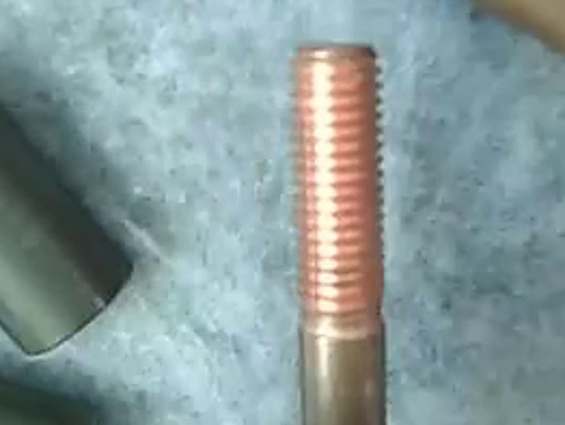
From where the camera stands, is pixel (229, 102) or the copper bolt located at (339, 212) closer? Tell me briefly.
The copper bolt located at (339, 212), it seems.
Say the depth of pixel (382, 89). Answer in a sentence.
Pixel (382, 89) sits about 126 millimetres away.
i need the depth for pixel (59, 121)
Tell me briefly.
Around 128 millimetres.
